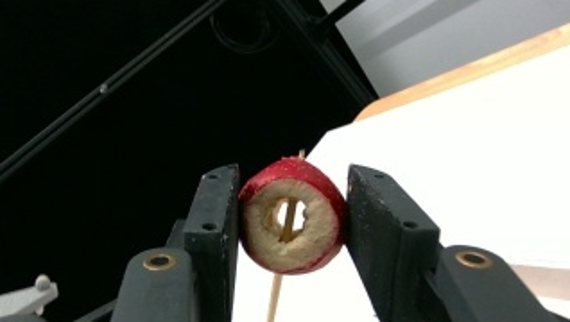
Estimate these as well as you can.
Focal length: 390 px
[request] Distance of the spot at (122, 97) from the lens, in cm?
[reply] 118.3
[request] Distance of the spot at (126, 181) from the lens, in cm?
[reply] 116.7
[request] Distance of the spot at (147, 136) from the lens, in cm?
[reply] 121.6
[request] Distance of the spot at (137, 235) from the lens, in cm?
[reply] 116.8
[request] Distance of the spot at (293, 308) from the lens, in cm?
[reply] 31.4
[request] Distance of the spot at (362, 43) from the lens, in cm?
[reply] 170.1
